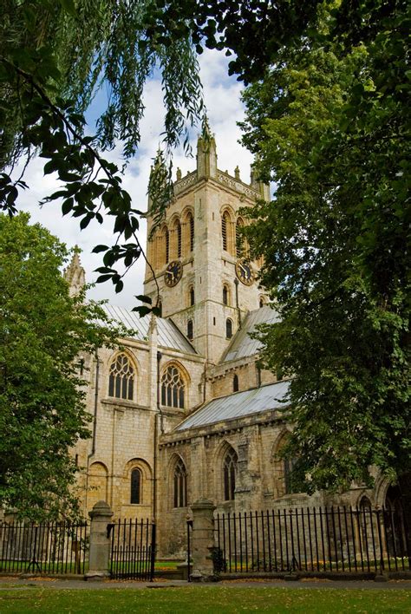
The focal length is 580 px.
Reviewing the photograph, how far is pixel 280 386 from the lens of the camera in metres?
32.8

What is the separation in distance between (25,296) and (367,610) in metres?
13.0

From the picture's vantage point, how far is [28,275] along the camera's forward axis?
17859 mm

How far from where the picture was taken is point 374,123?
827 cm

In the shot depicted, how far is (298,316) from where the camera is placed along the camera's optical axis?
14.8 m

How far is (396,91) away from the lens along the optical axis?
21.9 ft

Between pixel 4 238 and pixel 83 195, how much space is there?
15.9 metres

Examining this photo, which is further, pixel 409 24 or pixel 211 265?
pixel 211 265

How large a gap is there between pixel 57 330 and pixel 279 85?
33.6 feet

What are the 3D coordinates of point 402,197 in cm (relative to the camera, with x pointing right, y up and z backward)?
(226, 126, -661)

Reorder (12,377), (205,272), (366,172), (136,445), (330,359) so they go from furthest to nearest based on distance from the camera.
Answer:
(205,272), (136,445), (12,377), (330,359), (366,172)

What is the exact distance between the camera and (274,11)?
6.36 m

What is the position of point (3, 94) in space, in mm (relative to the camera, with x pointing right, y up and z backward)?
(-2060, 2166, -5871)

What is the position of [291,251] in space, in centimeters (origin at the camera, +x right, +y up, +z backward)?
(229, 146, -1530)

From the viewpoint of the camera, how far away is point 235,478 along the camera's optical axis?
2884 centimetres

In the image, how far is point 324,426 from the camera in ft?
43.5

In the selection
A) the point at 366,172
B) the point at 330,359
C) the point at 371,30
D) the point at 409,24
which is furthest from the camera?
the point at 330,359

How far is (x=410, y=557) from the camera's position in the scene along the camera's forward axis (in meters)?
12.6

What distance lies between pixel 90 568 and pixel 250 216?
35.0 feet

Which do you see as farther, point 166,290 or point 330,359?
point 166,290

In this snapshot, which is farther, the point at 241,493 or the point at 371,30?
the point at 241,493

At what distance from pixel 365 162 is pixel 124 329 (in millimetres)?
12311

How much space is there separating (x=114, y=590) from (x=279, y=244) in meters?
9.09
